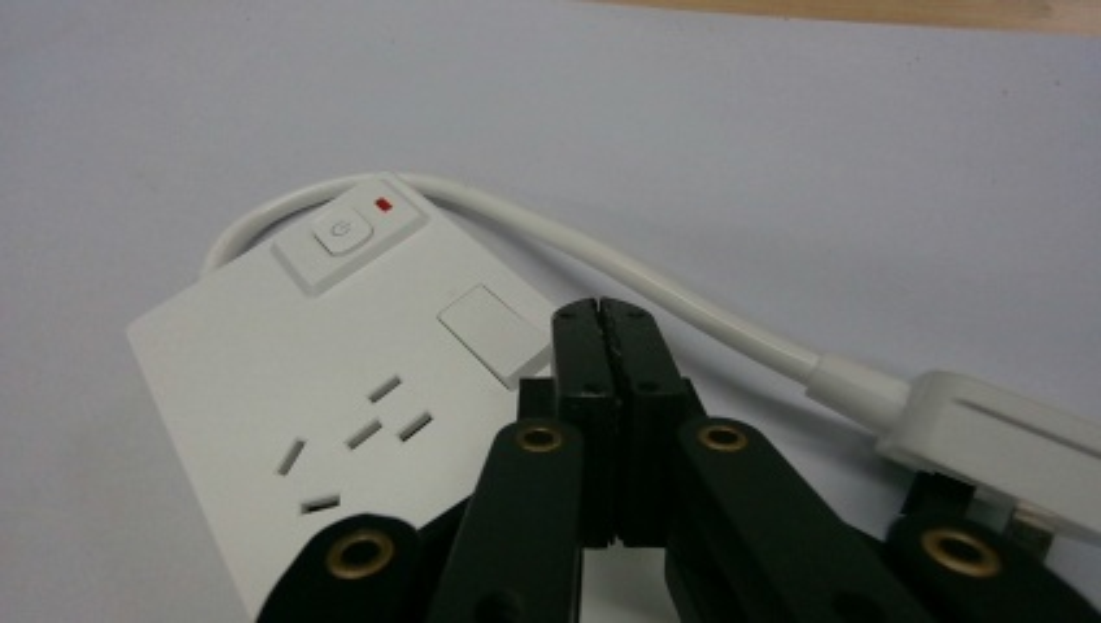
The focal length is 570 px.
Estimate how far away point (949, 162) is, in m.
0.178
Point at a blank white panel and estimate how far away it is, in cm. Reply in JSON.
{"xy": [494, 333], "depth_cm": 12.8}
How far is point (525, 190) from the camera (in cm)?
19.7
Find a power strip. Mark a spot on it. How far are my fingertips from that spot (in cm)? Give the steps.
Where the fingertips would meet: at (593, 354), depth: about 11.2 cm
Power strip: at (312, 390), depth: about 12.6 cm
Ahead = object depth - fingertip depth = 12.6 - 11.2 = 1.4 cm
Right of the fingertips: about -6.2 cm
Down from the fingertips: about 0.9 cm
Total distance = sqrt(ahead^2 + right^2 + down^2) = sqrt(1.4^2 + (-6.2)^2 + 0.9^2) = 6.4 cm
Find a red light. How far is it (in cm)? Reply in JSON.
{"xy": [385, 203], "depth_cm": 16.0}
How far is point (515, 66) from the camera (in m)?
0.251
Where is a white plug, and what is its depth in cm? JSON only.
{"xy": [1001, 434], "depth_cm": 9.1}
